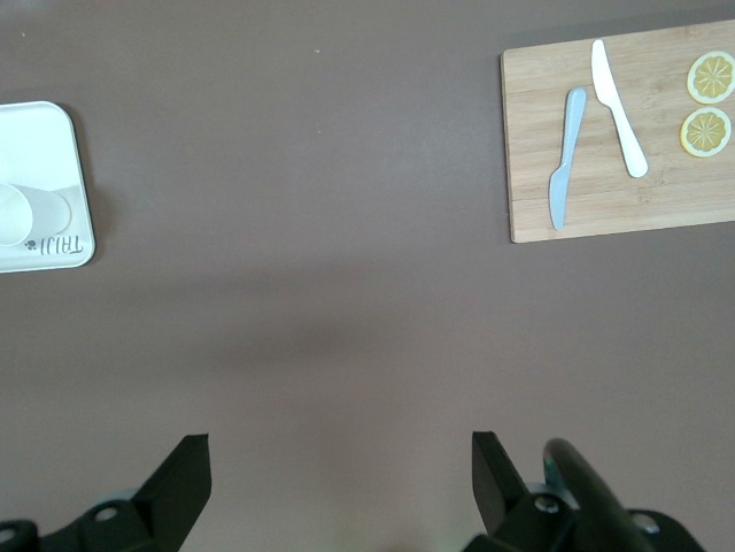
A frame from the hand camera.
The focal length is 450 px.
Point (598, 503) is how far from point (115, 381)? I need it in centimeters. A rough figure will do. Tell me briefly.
A string stretched from point (115, 381) to point (598, 503) would measure 71 cm.
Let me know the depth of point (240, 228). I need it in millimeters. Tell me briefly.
Point (240, 228) appears at a camera distance of 604 mm.
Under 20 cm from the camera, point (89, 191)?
No
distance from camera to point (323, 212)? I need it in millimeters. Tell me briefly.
From where the picture was taken, point (323, 212) is about 595 mm away.
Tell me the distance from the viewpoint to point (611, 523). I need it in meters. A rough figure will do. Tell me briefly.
The camera is separated from point (611, 523) by 0.09 m.
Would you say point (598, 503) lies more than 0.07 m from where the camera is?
Yes
